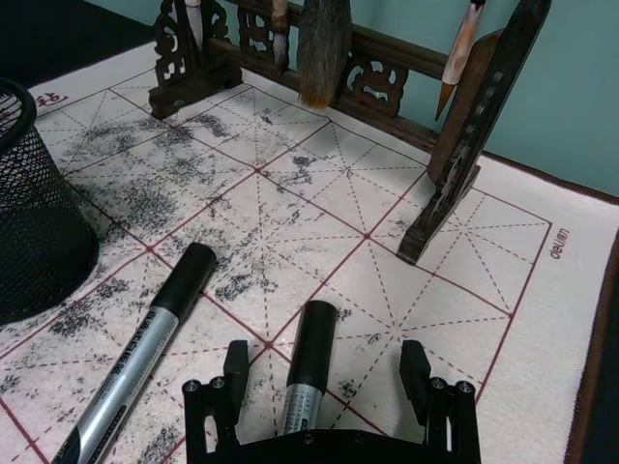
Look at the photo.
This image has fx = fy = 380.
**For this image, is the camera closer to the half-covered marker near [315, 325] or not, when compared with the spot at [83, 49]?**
Yes.

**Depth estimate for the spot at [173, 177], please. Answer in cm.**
28.5cm.

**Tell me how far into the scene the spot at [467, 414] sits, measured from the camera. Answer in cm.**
12.3cm.

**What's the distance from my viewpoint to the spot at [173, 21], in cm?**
30.6cm.

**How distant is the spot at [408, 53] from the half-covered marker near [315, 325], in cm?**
16.1cm.

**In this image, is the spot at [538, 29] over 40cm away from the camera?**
No.

